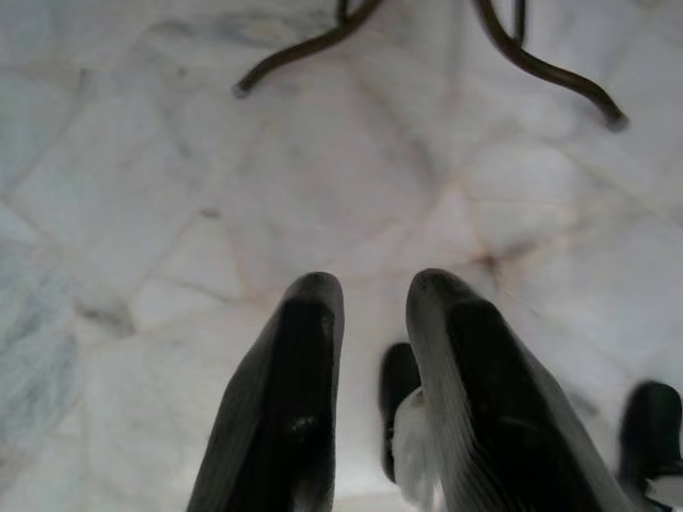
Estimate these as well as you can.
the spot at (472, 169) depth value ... 28 inches
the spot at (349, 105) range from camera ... 31 inches
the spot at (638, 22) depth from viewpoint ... 32 inches
